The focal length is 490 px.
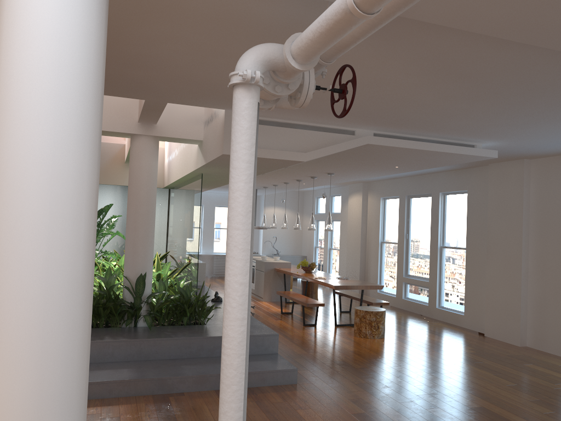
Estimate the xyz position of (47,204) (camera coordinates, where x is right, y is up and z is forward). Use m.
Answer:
(-0.70, 0.02, 1.46)

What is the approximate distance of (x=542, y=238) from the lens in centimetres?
685

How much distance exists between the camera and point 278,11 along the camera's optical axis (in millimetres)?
2559

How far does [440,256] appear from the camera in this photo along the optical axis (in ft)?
29.5

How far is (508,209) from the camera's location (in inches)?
287

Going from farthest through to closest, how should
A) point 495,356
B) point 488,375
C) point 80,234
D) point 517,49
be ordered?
point 495,356, point 488,375, point 517,49, point 80,234

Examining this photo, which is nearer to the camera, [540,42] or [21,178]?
[21,178]

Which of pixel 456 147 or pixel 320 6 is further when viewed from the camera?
pixel 456 147

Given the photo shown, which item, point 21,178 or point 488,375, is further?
point 488,375

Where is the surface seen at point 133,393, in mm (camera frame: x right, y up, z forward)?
(-1323, -1643, 4369)

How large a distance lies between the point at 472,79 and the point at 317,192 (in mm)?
10735

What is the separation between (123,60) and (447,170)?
6631 mm

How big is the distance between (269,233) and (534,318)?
29.1 ft

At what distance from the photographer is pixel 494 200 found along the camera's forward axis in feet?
24.8

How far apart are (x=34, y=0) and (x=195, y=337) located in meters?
4.19

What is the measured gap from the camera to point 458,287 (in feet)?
27.9

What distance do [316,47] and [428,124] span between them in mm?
3652

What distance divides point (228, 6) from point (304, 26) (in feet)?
1.49

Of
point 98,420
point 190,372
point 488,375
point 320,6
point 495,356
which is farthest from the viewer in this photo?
point 495,356

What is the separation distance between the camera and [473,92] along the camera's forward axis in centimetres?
389

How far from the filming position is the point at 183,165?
7250mm

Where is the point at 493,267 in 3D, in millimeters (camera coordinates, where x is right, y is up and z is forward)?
(3296, -876, 7503)

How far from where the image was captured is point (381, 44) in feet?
9.69
